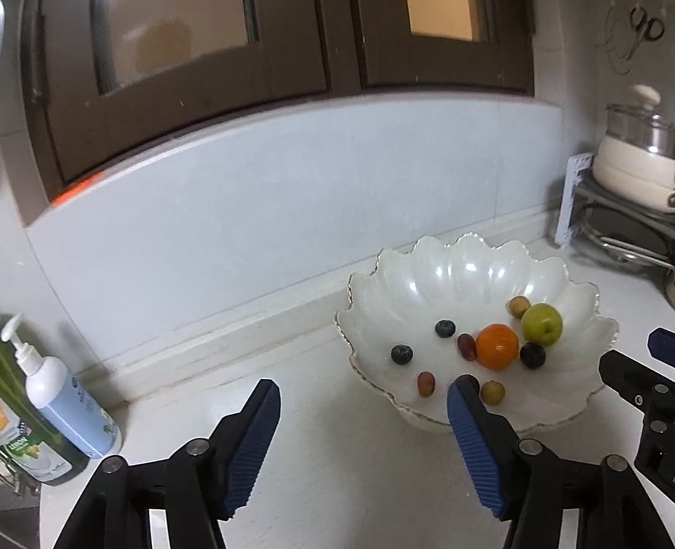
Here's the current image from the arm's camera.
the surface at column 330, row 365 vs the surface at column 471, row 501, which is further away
The surface at column 330, row 365.
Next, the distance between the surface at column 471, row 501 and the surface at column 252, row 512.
181 mm.
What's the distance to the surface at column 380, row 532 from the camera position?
180 mm.
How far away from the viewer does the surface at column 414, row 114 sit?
324 mm.
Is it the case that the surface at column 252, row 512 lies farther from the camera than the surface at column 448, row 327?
No.
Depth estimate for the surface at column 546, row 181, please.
461 mm.
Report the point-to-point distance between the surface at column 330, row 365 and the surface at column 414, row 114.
299 mm.
